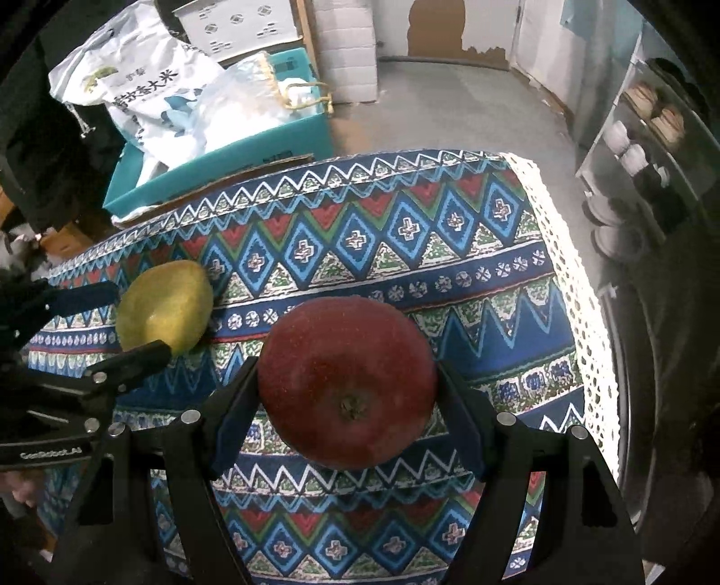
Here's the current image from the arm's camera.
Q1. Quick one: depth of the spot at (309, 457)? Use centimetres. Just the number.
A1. 8.9

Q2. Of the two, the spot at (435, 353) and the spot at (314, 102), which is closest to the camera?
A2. spot at (435, 353)

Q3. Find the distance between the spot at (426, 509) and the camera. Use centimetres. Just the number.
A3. 12.3

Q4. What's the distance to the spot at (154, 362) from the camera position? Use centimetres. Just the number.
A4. 11.6

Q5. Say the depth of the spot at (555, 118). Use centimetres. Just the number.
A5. 77.9

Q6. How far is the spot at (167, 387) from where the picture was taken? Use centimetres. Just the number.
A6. 17.3

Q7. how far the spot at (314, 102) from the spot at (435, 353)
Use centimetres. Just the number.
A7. 29.4

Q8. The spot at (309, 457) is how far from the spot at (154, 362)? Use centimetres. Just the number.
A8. 9.4

